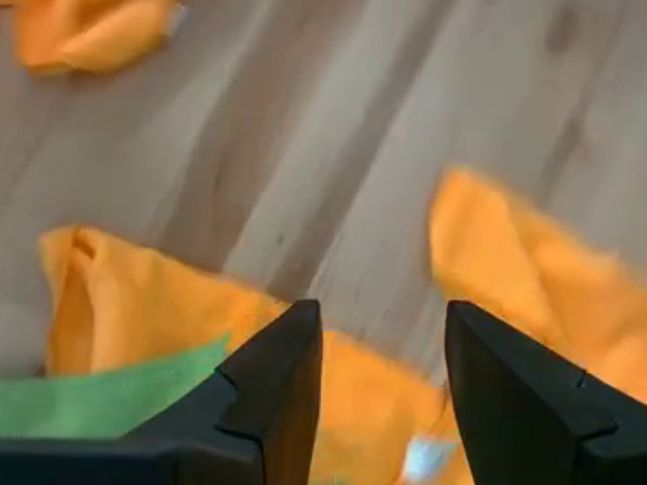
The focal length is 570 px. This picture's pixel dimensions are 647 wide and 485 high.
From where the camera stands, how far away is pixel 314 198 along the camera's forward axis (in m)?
0.301

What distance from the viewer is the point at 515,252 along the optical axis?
11.51 inches

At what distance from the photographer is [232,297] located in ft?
0.934

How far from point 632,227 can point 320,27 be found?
212 millimetres

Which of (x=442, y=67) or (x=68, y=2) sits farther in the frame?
(x=442, y=67)

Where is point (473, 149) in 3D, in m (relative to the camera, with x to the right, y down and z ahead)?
(0.084, -0.052, 0.313)

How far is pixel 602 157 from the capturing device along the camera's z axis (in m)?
0.322

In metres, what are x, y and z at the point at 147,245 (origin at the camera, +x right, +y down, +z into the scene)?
(-0.089, 0.001, 0.290)

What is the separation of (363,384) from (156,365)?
0.103m

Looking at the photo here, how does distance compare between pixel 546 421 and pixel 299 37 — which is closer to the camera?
pixel 546 421

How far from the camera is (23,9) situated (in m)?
0.276

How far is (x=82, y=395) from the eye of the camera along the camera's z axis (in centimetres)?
25.2

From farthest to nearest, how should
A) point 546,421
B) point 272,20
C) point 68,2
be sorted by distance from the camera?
point 272,20, point 68,2, point 546,421

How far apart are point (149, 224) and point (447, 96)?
0.574 feet

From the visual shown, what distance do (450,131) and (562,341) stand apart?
127 millimetres

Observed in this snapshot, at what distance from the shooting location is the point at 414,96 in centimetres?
31.0

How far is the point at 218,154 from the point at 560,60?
20.3 cm

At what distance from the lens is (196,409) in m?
0.065

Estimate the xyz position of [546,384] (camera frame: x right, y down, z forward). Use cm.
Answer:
(2.8, 1.8, 7.1)

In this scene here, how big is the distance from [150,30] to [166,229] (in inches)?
3.90

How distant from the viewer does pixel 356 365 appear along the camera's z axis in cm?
29.1

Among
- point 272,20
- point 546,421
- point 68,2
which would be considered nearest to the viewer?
point 546,421

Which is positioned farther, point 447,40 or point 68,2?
point 447,40
